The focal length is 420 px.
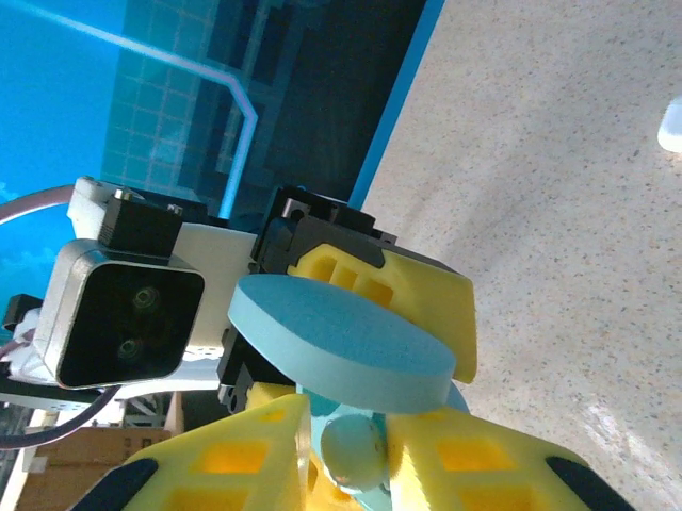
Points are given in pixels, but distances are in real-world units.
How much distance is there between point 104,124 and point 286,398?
0.665 metres

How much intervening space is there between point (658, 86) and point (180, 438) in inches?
16.11

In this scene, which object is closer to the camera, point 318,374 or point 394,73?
point 318,374

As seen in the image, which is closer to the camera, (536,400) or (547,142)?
(536,400)

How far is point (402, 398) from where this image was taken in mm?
73

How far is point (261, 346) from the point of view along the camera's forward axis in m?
0.082

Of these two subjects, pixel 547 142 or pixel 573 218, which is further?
pixel 547 142

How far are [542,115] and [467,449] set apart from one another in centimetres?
43.0

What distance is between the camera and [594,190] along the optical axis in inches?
14.00

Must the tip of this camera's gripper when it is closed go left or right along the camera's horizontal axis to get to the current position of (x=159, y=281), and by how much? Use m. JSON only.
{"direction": "left", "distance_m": 0.060}

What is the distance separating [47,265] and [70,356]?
2.238ft

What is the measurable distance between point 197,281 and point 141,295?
19mm

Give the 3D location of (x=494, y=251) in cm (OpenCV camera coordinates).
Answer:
(16.2, -0.9, 44.2)

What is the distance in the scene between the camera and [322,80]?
68.5cm

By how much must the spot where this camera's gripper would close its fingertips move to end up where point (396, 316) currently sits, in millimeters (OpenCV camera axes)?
(11, -21, 5)

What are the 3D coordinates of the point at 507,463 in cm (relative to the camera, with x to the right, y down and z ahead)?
(2.5, 3.1, 6.3)

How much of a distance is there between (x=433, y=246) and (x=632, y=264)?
0.798ft

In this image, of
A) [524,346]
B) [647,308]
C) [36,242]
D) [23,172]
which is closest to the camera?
[647,308]

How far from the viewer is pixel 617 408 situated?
1.013 feet

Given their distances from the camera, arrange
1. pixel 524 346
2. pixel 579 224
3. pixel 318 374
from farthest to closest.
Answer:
1. pixel 524 346
2. pixel 579 224
3. pixel 318 374

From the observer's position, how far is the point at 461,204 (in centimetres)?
50.1

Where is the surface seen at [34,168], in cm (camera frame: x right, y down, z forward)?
(-45.2, -13.4, 60.6)

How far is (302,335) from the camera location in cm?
7.6

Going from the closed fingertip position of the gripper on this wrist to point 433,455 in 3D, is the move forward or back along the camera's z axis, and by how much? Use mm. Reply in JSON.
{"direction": "back", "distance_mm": 29}

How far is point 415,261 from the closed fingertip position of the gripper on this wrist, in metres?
0.047

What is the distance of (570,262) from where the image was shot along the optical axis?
1.192ft

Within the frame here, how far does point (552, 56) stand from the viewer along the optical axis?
420mm
